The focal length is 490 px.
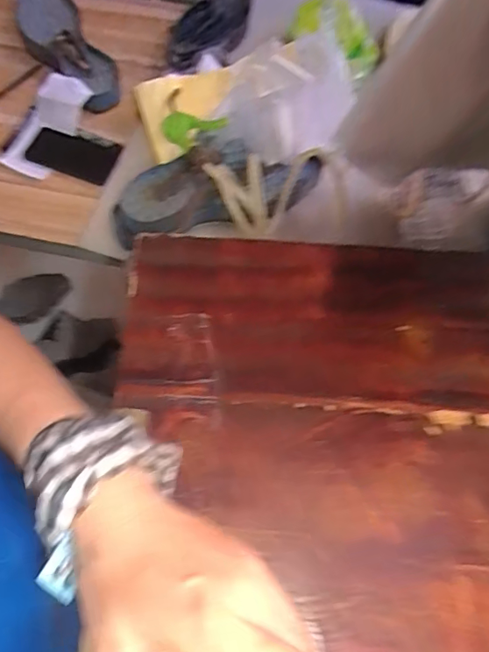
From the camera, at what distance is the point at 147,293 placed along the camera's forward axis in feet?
1.739

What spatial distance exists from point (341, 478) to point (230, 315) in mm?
193

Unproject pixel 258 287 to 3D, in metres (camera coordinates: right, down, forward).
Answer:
(0.008, -0.033, 0.550)

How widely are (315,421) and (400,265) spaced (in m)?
0.202

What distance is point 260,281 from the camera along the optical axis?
1.820ft

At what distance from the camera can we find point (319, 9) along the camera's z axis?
1.026 m

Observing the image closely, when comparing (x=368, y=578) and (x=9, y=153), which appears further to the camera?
(x=9, y=153)

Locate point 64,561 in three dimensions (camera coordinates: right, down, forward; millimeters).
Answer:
(-83, 110, 204)

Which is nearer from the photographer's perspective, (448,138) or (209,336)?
(209,336)

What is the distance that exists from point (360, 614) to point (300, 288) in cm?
31.6

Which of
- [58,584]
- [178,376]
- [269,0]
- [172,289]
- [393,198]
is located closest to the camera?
[58,584]

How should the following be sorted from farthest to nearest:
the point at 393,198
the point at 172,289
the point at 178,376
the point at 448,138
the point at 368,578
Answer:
the point at 393,198
the point at 448,138
the point at 172,289
the point at 178,376
the point at 368,578

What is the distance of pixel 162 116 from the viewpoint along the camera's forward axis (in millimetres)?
883

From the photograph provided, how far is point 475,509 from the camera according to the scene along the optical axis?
0.463 m

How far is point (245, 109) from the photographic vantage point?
782 mm

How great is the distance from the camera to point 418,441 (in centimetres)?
48.9

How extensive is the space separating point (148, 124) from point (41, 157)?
0.643 ft

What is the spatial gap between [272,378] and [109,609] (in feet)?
1.070

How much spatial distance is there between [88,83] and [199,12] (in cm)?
27.2

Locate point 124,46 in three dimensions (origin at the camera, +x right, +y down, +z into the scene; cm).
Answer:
(-25.4, -53.4, 107.8)

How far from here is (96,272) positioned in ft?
3.905

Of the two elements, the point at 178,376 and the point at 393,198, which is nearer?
the point at 178,376

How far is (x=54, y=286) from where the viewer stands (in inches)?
47.56
